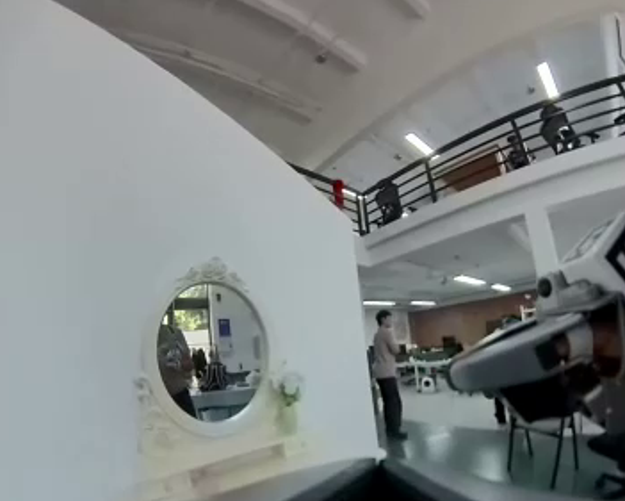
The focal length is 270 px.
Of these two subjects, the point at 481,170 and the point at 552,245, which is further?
the point at 481,170

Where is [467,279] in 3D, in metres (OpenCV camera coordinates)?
(3.181, 0.472, 4.963)

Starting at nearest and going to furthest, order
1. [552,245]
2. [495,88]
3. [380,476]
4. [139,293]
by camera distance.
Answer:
[380,476] → [139,293] → [552,245] → [495,88]

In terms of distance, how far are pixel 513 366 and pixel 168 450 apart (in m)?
1.15

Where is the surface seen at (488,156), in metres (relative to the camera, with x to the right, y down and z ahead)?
(2.336, -1.446, 3.277)

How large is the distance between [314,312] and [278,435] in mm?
654

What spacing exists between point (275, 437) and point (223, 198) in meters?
1.13

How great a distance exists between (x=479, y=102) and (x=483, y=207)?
293.7 centimetres

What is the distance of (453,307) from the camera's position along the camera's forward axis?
5697mm

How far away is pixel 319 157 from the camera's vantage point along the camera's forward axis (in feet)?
19.75

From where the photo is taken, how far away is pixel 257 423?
39.67 inches

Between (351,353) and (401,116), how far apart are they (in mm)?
5060

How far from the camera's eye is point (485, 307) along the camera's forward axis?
517.3 cm

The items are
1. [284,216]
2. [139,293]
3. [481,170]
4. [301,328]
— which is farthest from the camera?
[481,170]

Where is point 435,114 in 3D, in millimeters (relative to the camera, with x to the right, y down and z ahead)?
(2234, -2760, 4867)

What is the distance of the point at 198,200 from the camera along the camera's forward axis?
1272 millimetres

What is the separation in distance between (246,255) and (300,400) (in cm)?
72.5

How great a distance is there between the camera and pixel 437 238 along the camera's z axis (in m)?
3.51

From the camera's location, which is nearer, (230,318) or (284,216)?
(230,318)

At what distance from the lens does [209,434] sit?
0.89 metres

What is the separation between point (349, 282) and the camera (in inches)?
67.21

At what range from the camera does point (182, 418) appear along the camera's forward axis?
0.87 m

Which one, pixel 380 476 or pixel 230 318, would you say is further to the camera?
pixel 230 318
